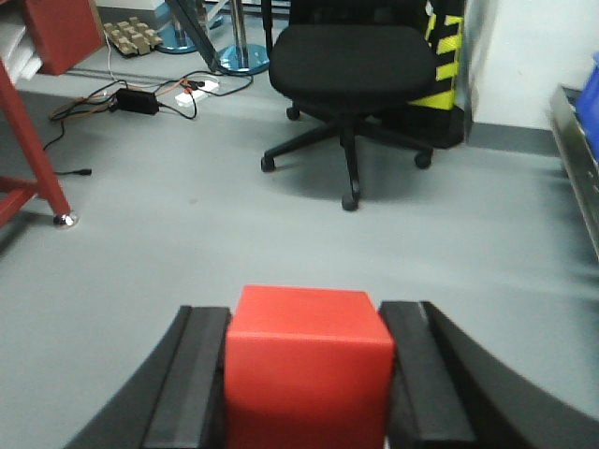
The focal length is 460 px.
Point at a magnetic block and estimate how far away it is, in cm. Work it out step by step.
Position in the image: (309, 353)
Edges: (226, 367), (391, 367)
Span in the image = 391 − 226 = 165 px
Actual span ≈ 3.3 cm
Distance from the camera = focal length × actual span / span in the image = 460 × 3.3 / 165 = 9.2 cm
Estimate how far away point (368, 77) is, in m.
1.280
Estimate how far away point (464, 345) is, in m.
0.089
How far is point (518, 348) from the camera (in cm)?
112.5
